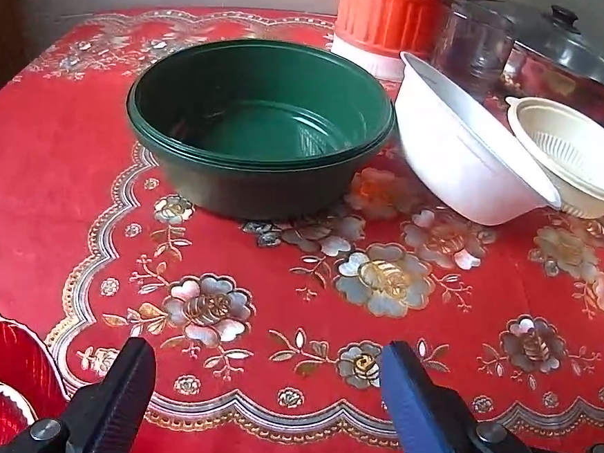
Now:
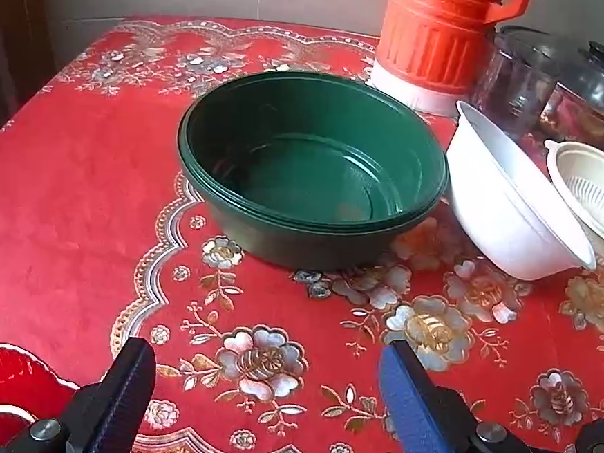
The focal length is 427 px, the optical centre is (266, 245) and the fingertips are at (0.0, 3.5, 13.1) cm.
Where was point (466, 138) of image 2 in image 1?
[414, 87]
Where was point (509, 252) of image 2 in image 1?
[468, 197]
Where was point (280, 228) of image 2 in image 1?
[226, 173]
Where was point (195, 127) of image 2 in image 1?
[145, 92]
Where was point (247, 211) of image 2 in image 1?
[193, 158]
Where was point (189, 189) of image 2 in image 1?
[145, 155]
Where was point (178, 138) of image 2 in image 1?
[127, 102]
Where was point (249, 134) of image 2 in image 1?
[204, 102]
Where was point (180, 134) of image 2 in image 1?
[129, 98]
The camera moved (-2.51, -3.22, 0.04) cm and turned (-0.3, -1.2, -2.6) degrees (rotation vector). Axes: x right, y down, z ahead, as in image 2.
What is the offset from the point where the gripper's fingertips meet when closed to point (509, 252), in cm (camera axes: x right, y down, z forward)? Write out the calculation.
In image 1: (468, 197)
Lens distortion: too large to triangulate
Depth ≈ 23.0 cm
Right of the camera ≈ 14.9 cm
Down from the camera ≈ 0.5 cm
From the fingertips = (right, down, depth) - fingertips = (14.9, 0.5, 23.0) - (0.0, 3.5, 13.1) = (14.9, -3.0, 9.9) cm
Would closing now pinch that exact spot? no
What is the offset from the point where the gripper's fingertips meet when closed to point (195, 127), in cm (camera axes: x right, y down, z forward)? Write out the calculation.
In image 1: (145, 92)
Lens distortion: too large to triangulate
Depth ≈ 27.1 cm
Right of the camera ≈ -4.7 cm
Down from the camera ≈ -7.7 cm
From the fingertips = (right, down, depth) - fingertips = (-4.7, -7.7, 27.1) - (0.0, 3.5, 13.1) = (-4.7, -11.2, 14.0) cm
Would closing now pinch that exact spot? no
